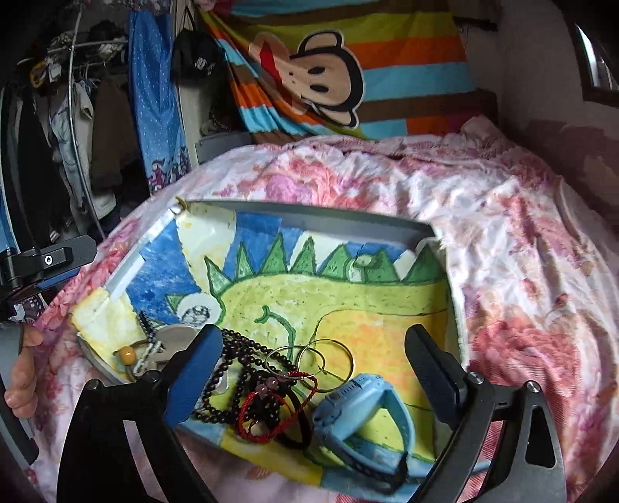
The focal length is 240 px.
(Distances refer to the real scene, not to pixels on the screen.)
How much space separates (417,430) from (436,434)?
0.050 feet

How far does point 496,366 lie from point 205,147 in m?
1.465

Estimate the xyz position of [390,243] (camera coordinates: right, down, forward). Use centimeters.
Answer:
(8.9, -1.9, 25.4)

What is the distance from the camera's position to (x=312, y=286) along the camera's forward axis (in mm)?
233

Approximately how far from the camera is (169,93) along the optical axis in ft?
2.472

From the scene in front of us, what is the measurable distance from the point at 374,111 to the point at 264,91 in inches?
25.06

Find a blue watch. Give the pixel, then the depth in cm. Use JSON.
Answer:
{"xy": [364, 410], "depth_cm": 11.7}

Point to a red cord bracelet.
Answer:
[267, 410]

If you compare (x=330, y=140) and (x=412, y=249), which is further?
(x=330, y=140)

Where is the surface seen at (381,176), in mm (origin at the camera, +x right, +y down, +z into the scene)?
(185, -222, 575)

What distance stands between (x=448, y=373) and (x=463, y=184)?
26.23 inches

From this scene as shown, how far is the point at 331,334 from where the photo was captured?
195 mm

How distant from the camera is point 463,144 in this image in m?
0.937

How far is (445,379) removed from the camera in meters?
0.065

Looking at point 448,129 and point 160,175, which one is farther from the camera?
point 448,129

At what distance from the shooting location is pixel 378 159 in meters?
0.801

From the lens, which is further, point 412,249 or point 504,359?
point 412,249

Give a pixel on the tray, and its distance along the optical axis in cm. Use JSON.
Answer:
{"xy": [310, 217], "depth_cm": 28.2}

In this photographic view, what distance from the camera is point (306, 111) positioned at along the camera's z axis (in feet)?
3.692

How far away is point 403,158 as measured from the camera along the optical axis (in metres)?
0.851
